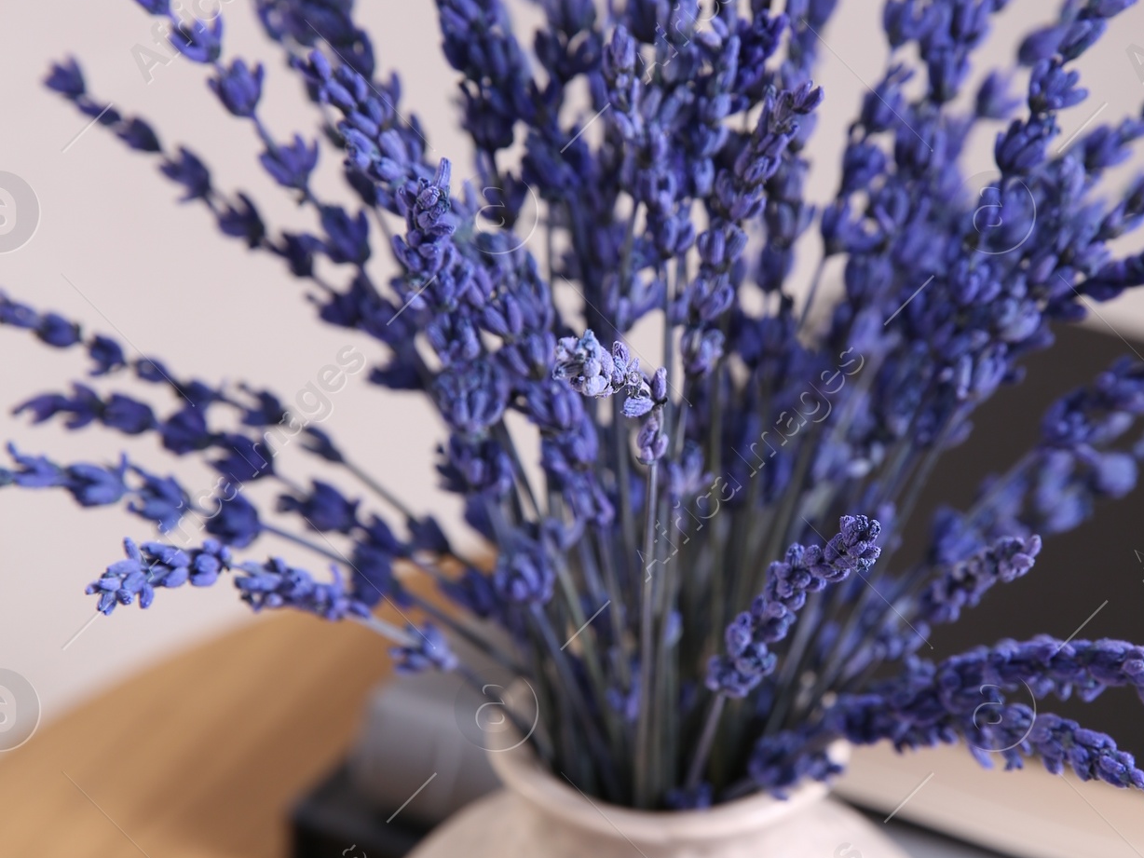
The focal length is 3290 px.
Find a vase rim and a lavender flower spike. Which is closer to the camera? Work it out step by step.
Vase rim: at (646, 822), depth ≈ 57.8 cm
Lavender flower spike: at (789, 603), depth ≈ 51.8 cm
Depths: 51.8 < 57.8
Closer: lavender flower spike
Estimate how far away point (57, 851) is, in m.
0.76
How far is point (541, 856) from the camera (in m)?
0.60
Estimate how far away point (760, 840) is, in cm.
59.5
